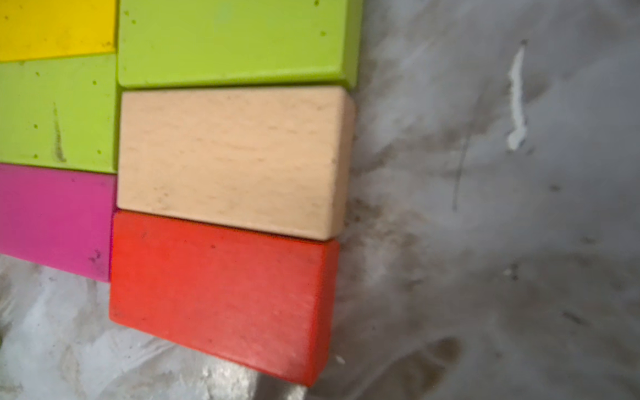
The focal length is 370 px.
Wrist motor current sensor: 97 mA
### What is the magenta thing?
A rectangular block

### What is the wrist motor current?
The wrist motor current is 97 mA.

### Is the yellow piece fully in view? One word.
No

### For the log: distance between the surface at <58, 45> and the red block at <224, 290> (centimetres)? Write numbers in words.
Eight centimetres

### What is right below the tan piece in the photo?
The red block

